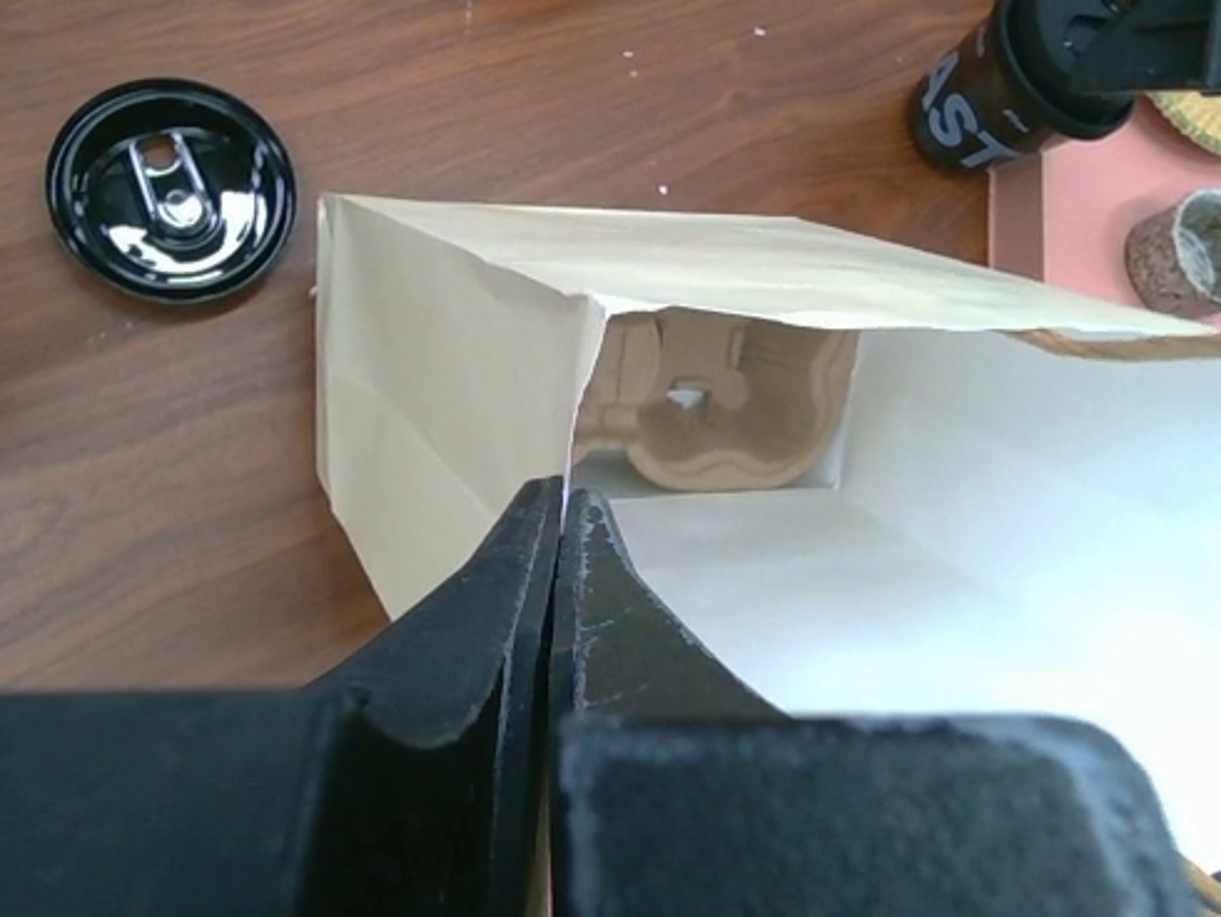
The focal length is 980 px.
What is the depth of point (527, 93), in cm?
46.5
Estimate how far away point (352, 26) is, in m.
0.440
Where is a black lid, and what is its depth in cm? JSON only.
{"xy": [168, 173], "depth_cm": 38.4}
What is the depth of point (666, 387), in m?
0.410
